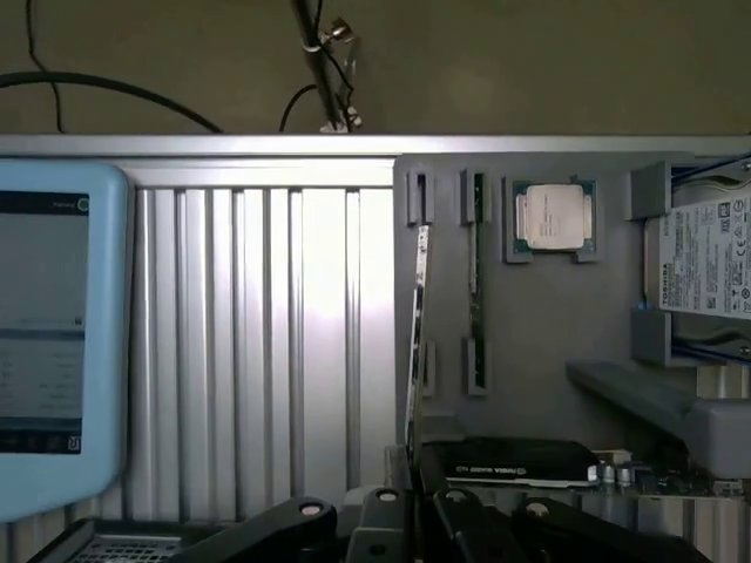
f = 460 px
Along the viewing direction, how far away is the processor chip in cm?

About 29.6 cm.

i wonder if the processor chip is wider than 9 cm
Yes or no?

No.

